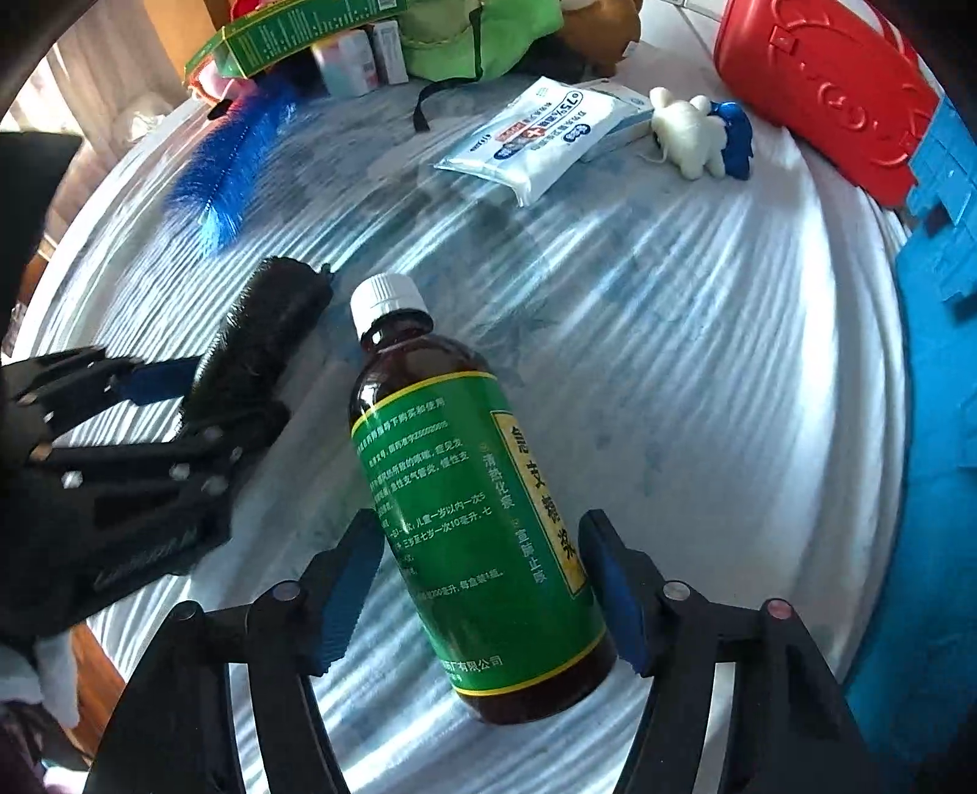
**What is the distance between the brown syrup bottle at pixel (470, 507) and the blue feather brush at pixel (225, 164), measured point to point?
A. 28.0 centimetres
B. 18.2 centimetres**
A.

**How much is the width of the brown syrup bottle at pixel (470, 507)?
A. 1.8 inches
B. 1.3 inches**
A.

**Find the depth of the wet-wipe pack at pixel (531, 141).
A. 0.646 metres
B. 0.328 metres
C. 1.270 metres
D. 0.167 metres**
D.

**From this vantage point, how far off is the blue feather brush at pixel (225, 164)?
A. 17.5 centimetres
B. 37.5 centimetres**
A.

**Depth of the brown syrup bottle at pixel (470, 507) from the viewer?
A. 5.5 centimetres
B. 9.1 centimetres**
B.

